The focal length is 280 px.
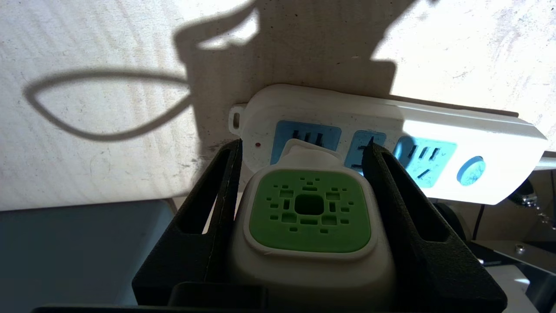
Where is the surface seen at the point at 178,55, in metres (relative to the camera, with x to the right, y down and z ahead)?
(-0.054, -0.057, 0.152)

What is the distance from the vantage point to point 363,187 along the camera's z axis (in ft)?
0.29

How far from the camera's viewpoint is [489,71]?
0.16 m

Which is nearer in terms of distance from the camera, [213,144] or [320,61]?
[320,61]

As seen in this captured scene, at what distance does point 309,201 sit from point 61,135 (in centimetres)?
18.1

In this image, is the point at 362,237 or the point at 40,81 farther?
the point at 40,81

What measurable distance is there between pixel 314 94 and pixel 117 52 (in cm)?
10.9

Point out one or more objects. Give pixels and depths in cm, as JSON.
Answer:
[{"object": "power strip", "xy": [434, 126], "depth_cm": 14.7}]

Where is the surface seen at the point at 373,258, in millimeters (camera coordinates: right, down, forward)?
(25, 26, 73)

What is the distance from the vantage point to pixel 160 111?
172 millimetres

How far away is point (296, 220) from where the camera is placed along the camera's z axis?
0.08 m

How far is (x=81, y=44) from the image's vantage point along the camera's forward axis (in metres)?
0.15

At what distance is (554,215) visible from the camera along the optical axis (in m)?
0.38

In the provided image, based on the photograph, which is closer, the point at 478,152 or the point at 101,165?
the point at 478,152

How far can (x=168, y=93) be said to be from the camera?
0.17 m

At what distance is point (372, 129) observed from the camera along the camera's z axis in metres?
0.15

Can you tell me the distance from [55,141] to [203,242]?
17.3 cm

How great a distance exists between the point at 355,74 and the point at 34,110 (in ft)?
0.64
